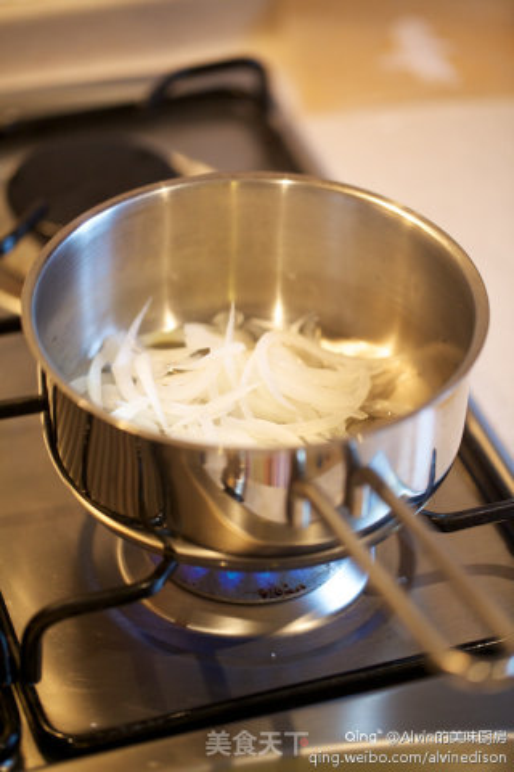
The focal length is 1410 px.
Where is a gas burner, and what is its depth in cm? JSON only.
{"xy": [249, 595], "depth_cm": 60.0}
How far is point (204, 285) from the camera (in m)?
0.709
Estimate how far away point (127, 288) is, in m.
0.686
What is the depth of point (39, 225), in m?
0.772
